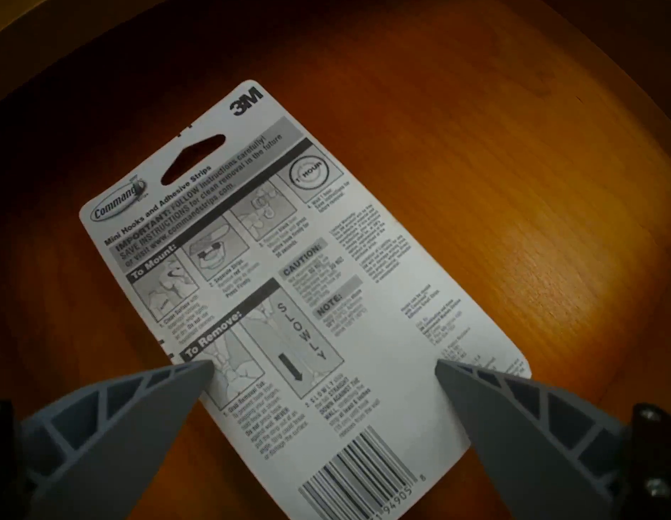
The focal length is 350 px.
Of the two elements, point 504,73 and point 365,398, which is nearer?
point 365,398

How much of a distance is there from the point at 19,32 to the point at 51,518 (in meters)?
0.11

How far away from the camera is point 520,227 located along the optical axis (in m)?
0.17

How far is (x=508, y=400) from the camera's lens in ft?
0.25

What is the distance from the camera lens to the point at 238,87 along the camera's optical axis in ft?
0.50

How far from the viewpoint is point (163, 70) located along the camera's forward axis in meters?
0.18

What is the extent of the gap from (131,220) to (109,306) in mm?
38

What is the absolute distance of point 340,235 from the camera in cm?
13.3

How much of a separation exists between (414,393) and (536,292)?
88mm

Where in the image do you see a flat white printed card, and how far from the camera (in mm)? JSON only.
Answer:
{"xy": [302, 314], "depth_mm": 124}

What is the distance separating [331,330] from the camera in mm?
123

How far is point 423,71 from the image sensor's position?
0.20m

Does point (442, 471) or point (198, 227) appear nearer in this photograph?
point (442, 471)

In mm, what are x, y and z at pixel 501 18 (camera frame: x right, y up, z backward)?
(121, 175, -228)

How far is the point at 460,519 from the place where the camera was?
0.409ft

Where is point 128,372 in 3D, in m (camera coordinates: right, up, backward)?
(-0.084, -0.045, -0.129)

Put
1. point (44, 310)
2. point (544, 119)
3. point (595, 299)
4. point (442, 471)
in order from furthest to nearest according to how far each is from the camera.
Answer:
point (544, 119), point (595, 299), point (44, 310), point (442, 471)

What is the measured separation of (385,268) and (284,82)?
12.4cm
